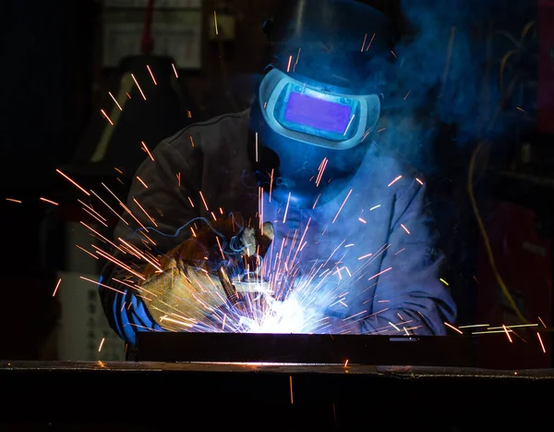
### Work out how far the spot at x=463, y=320 is from the reflective visor glass near x=316, y=113. Tell me briefly.
That's roughly 1.4 ft.

### Work out how far the dark work jacket near x=331, y=244 is from the jacket sleeve near x=149, y=233. Tell me briefly.
That's roughly 1.0 ft.

### Work out how far the spot at x=26, y=336 is from the spot at x=207, y=234. Tell me briefly.
That's roughly 1.1 ft.

### At what distance from the camera does the dark work jacket appear? Tell me briefly.
Roughly 4.4 ft from the viewpoint.

### The reflective visor glass: more than 7.6 ft from the lens or not?
No.

### How far from the camera would you say the jacket sleeve near x=149, y=233 is? Tell me briefly.
The jacket sleeve near x=149, y=233 sits about 4.4 ft away.

### Report the depth value at the spot at x=17, y=158. Tell me briefly.
Roughly 4.4 ft from the viewpoint.

### Less than 2.4 ft between the lens and the spot at x=26, y=336?
No.

